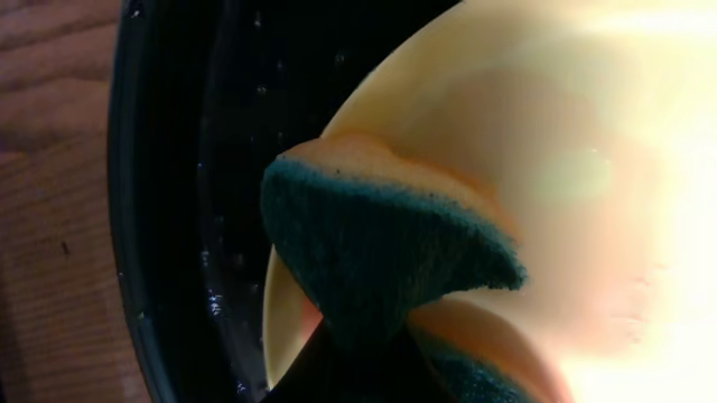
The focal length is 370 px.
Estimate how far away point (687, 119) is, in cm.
8.6
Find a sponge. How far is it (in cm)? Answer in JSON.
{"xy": [392, 231], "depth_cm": 8.1}
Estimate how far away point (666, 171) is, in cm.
8.8
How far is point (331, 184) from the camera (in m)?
0.08
